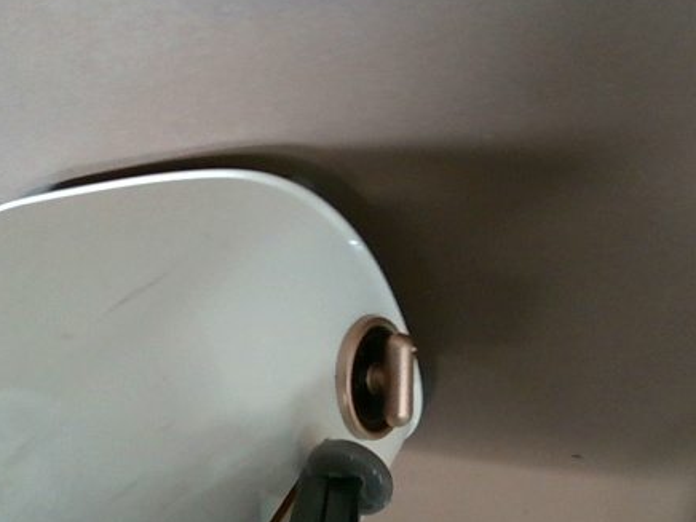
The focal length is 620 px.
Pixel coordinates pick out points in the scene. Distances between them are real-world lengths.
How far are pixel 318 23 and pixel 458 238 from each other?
0.08 metres

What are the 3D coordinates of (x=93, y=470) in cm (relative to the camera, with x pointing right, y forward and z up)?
(-5.3, 12.8, -4.3)

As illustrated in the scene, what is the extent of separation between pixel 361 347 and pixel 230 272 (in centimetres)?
4.6

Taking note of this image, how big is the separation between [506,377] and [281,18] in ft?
0.49

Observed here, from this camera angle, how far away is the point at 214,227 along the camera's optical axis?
18.5 cm

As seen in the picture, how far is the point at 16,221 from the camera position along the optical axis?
0.24 m

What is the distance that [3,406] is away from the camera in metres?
0.13

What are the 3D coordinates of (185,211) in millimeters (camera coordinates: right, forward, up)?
(-51, 196, 15)

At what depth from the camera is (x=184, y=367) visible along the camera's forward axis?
0.15 metres

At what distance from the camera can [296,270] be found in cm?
18.2

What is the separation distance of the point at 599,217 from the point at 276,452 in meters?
0.11

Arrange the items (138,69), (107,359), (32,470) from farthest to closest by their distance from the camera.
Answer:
(138,69) > (107,359) > (32,470)

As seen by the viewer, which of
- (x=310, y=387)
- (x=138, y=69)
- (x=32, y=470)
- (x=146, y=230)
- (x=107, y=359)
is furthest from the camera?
(x=138, y=69)

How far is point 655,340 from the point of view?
19.2 cm

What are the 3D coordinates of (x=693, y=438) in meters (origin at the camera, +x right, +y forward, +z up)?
(0.120, 0.205, -0.062)

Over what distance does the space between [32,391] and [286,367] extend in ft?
0.20

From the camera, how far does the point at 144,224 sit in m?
0.20

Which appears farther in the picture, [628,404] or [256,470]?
[628,404]

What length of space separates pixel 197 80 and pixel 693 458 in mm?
222

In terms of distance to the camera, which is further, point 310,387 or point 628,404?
point 628,404

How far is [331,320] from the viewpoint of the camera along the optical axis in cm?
18.5

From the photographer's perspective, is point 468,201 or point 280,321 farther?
point 468,201

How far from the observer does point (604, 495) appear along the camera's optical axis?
241mm
